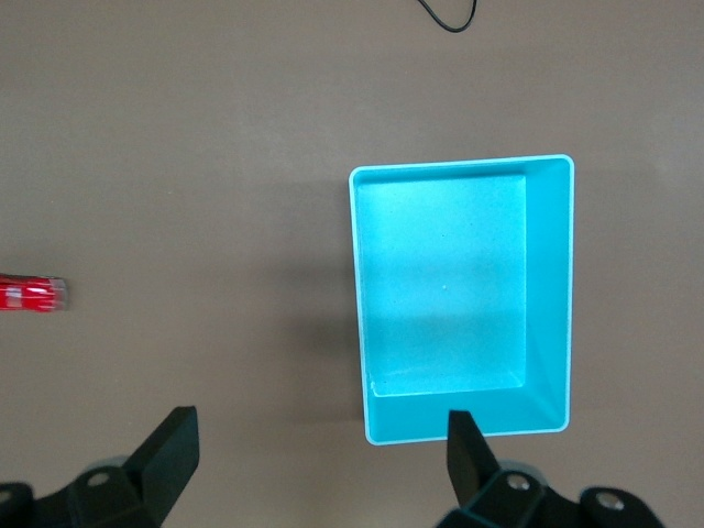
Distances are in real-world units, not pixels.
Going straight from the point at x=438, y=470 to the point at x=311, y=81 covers 559 millimetres.
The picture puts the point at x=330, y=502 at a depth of 617 millimetres.
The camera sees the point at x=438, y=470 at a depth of 613 millimetres.
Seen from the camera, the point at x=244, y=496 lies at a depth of 613 millimetres.
